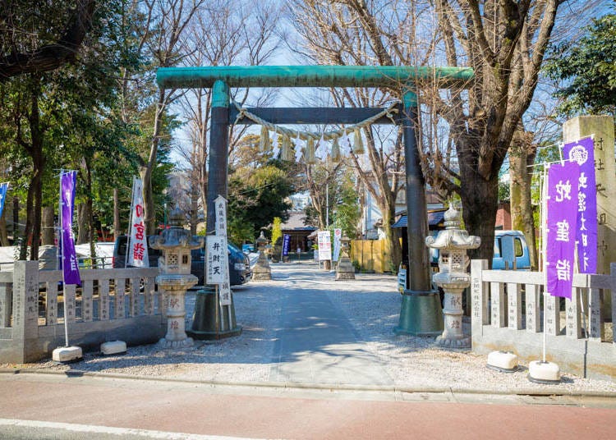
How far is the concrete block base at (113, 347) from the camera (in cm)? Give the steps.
Edge pixels: (100, 349), (127, 346)
Real span ≈ 41.0 cm
Apparent span = √((127 - 100)² + (349 - 346)²) = 27 px
Focal length ≈ 440 px
Distance = focal length · real span / apparent span = 440 · 41.0 / 27 = 668.1 cm
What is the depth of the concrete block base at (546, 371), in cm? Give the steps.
Edge pixels: (528, 371), (560, 371)
Real span ≈ 39.2 cm
Apparent span = 560 - 528 = 32 px
Distance = focal length · real span / apparent span = 440 · 39.2 / 32 = 539.0 cm
